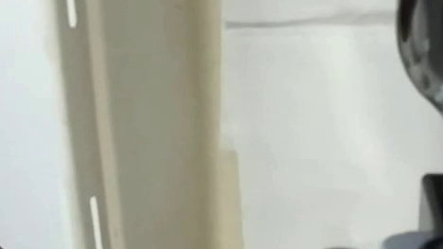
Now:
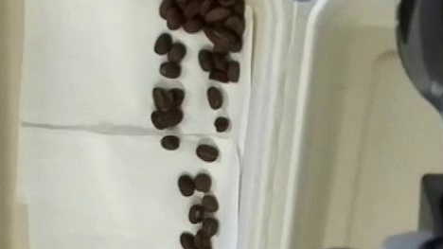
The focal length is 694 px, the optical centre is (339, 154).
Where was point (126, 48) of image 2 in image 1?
out of view
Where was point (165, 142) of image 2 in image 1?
out of view
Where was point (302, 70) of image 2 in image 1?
out of view
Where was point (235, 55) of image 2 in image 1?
out of view
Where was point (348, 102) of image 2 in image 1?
out of view
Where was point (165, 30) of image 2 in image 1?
out of view
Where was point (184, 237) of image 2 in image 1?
out of view
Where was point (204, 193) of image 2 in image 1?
out of view
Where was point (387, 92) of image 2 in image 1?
out of view
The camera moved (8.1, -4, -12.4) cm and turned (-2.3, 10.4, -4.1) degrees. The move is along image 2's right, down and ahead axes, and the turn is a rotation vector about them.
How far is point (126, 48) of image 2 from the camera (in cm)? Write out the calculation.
Match in image 1: out of view, so can't triangulate
Depth ≈ 32.7 cm
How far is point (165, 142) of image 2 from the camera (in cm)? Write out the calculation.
Match in image 1: out of view, so can't triangulate
Depth ≈ 33.7 cm
